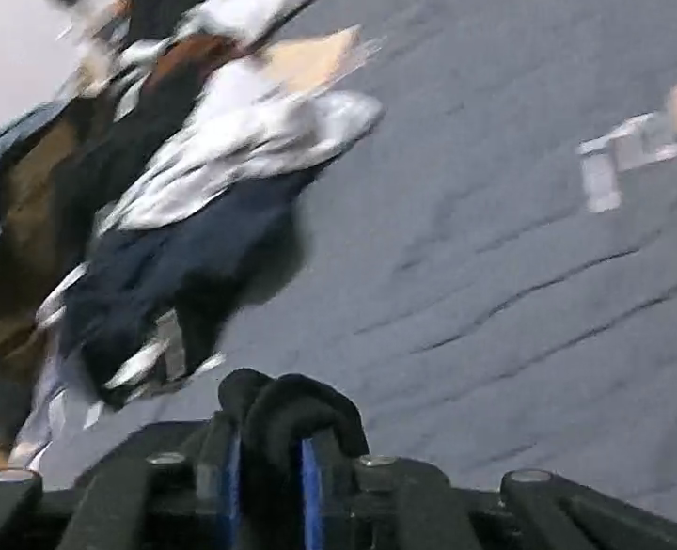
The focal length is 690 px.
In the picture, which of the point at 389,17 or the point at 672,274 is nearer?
the point at 672,274

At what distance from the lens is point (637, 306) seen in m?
0.41

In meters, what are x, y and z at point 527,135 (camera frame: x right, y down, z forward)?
(0.158, -0.113, 0.557)

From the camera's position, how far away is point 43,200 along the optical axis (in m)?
1.12

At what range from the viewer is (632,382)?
0.39 meters

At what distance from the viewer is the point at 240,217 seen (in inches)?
24.86

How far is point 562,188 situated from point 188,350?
0.36 m

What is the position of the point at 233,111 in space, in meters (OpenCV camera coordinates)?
(-0.116, -0.183, 0.764)

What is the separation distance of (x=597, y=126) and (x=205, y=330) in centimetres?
39.4

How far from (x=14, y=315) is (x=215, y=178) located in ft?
1.98

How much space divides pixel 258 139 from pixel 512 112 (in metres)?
0.26

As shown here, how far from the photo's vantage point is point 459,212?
1.826ft

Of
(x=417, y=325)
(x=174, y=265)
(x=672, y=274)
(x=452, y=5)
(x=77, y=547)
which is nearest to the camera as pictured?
(x=77, y=547)

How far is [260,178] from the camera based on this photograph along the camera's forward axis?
0.69 m

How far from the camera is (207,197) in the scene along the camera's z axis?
0.68 m

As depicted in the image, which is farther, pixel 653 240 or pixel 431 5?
pixel 431 5

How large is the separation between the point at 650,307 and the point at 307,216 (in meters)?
0.37

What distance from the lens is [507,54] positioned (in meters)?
0.64

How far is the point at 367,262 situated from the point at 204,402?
19.3cm

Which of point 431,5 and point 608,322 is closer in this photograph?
point 608,322

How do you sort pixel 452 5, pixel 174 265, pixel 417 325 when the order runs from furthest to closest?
pixel 452 5
pixel 174 265
pixel 417 325

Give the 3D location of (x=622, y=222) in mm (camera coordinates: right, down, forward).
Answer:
(195, -35, 451)

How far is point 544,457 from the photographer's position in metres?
0.39
